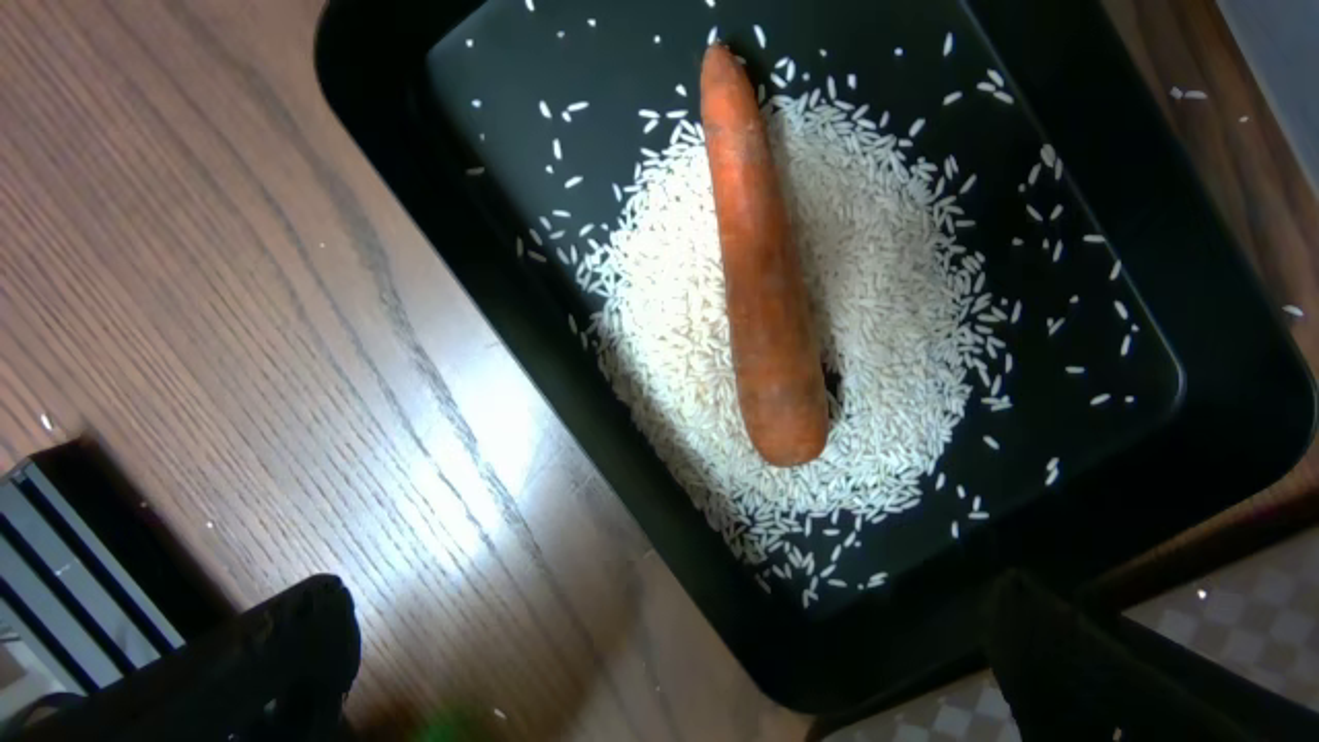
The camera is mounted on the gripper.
**Question:** For a 0.01 meters opening, is the carrot at (775, 351) narrow enough?
**Answer:** No

**Question:** The length of the carrot at (775, 351) is what? Tell me briefly.
**Answer:** Lengthwise, the carrot at (775, 351) comes in at around 0.126 meters.

**Question:** Distance of the black tray at (1192, 446) from the lens? Use a full sentence.
**Answer:** Seen from the camera, the black tray at (1192, 446) lies at a depth of 0.220 meters.

**Question:** Measure the black tray at (1192, 446) to the carrot at (775, 351), straight line. Use a full sentence.
**Answer:** The carrot at (775, 351) lies at a distance from the black tray at (1192, 446) of about 0.144 meters.

